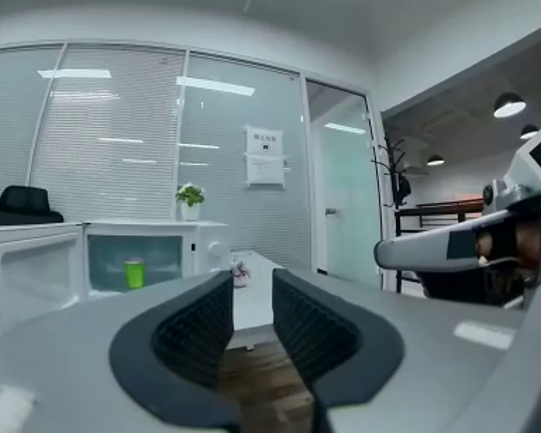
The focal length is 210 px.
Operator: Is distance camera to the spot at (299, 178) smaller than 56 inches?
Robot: No
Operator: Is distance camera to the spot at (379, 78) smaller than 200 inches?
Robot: Yes
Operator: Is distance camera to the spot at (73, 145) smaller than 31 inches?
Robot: No
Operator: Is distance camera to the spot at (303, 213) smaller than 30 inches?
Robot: No
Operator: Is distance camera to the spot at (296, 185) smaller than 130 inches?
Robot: Yes
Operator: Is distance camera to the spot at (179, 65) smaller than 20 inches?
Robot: No
